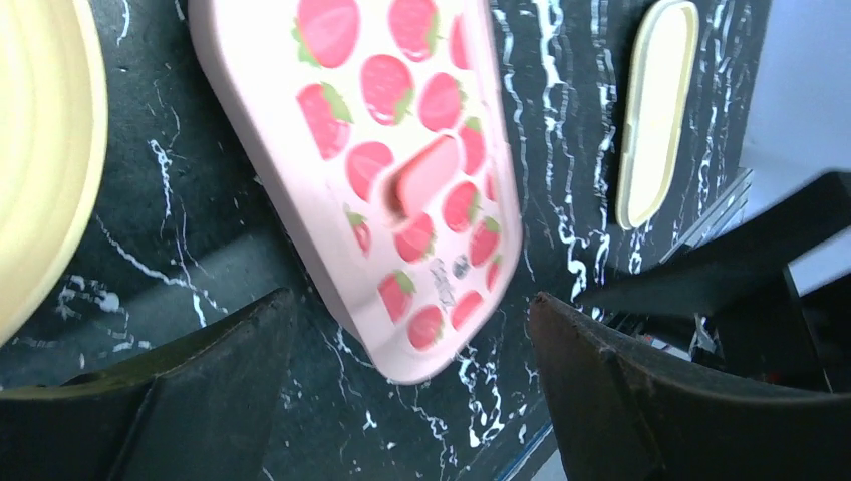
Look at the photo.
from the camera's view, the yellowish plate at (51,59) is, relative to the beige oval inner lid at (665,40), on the left.
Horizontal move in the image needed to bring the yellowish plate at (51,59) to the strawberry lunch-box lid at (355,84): right.
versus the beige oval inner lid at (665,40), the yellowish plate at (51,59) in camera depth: closer
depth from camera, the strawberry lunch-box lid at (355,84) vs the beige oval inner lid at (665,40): closer
